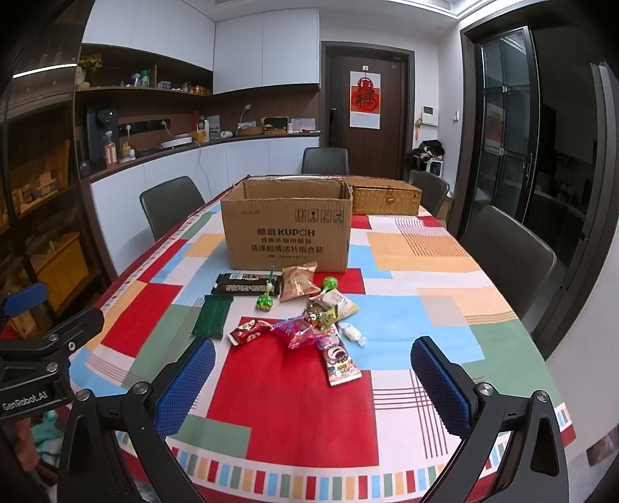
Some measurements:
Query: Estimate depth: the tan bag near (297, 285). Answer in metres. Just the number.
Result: 0.383
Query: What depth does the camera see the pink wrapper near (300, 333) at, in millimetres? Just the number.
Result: 287
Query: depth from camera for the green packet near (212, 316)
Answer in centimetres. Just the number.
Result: 33.8
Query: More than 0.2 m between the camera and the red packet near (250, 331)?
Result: yes
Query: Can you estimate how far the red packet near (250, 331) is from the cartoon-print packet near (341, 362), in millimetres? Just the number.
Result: 127
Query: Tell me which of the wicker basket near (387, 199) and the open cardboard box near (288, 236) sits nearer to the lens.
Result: open cardboard box
